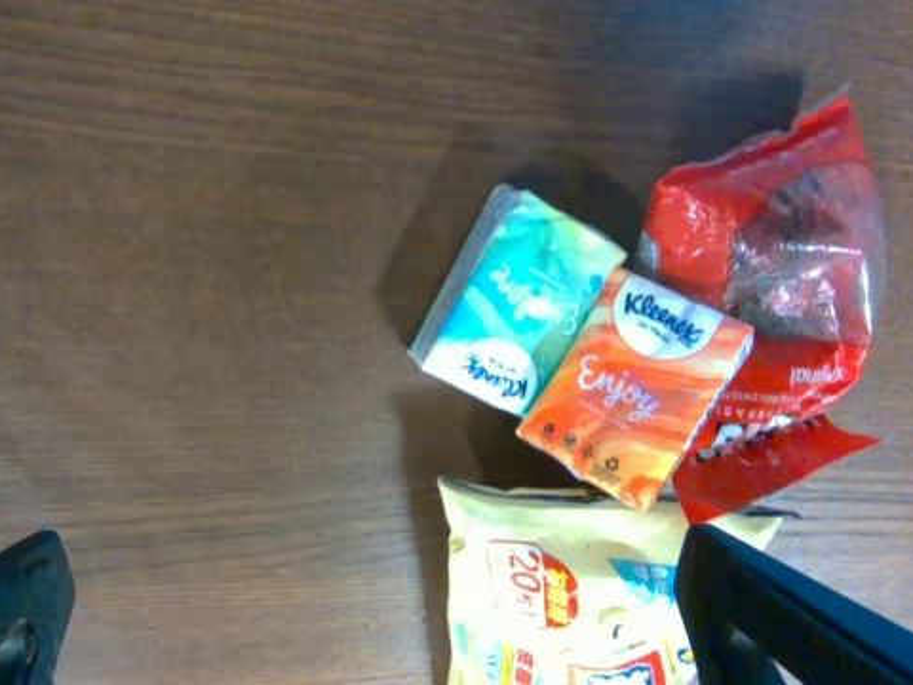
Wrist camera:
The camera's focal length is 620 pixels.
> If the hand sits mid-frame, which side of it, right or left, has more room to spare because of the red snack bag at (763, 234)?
Left
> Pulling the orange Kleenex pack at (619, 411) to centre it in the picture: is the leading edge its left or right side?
Left
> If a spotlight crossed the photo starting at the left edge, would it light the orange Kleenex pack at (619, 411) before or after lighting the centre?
After
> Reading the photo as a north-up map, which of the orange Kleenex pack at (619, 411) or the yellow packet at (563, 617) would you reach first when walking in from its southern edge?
The yellow packet
